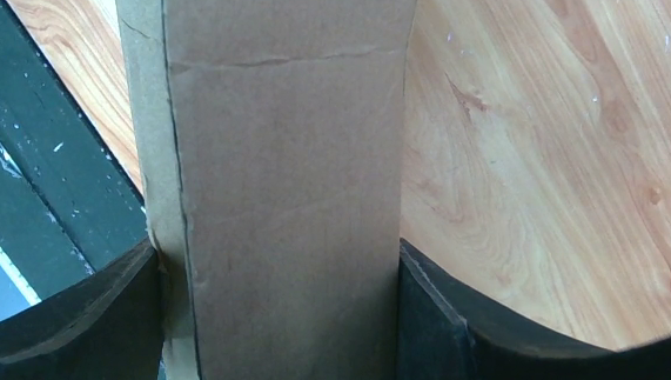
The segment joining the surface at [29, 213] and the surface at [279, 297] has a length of 296 millimetres.
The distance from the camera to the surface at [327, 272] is 112 millimetres.
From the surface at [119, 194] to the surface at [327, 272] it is 252 millimetres.
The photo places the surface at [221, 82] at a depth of 93 millimetres.
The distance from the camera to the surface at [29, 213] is 327 millimetres.
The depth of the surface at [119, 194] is 320 millimetres.
